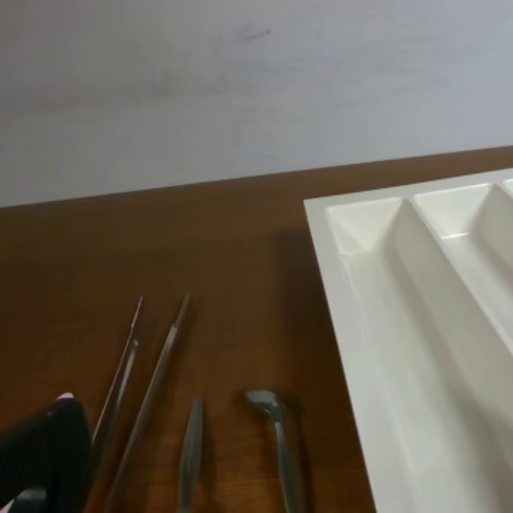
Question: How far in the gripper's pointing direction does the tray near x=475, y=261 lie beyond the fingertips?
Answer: 29.2 cm

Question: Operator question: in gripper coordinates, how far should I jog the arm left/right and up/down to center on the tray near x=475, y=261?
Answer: Right: 14.4 cm and down: 10.9 cm

